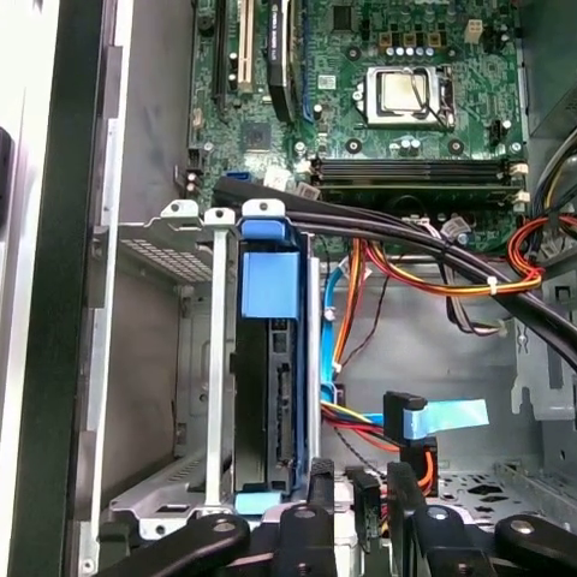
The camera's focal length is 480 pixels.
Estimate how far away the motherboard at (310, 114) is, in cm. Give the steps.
True size: about 24.3 cm
Edges: (191, 108), (520, 125)
Size in pixels = sqrt((520 - 191)^2 + (125 - 108)^2) = 329 px
Depth = focal length * true size / size in pixels = 480 * 24.3 / 329 = 35.5 cm
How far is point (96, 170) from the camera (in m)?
0.181
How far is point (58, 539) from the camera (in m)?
0.159
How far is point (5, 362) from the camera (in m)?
0.339
